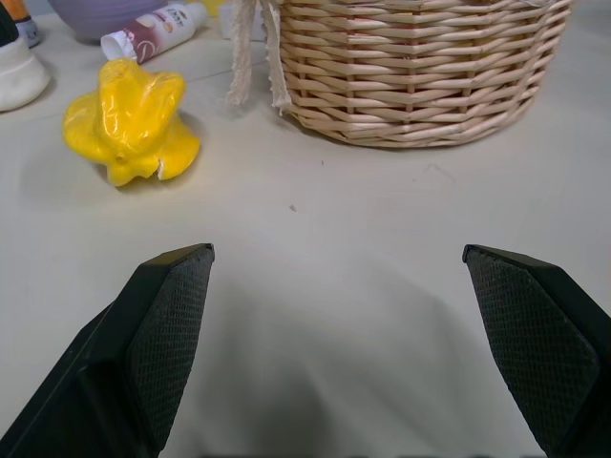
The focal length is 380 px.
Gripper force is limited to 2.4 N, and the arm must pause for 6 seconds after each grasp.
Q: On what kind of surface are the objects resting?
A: A smooth, whitish tabletop-like surface
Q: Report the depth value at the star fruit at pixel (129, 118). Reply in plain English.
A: Close to 190 mm.
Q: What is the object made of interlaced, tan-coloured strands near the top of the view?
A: It is a woven wicker basket.
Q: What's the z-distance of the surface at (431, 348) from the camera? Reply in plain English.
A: Close to 130 mm.
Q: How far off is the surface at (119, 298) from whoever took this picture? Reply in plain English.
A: It's about 70 mm away.
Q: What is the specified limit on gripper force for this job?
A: 2.4 N
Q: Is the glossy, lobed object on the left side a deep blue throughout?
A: No, the glossy, lobed object on the left is bright yellow.
